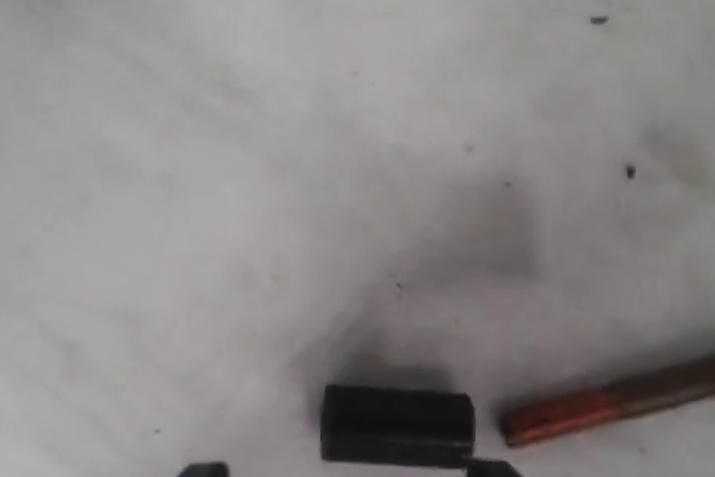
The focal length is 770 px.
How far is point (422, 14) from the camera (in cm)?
18.3
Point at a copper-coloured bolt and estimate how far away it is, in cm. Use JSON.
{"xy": [664, 382], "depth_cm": 18.6}
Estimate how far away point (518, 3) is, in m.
0.184
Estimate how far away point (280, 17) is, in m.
0.181
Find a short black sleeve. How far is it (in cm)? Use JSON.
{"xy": [398, 426], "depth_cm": 17.4}
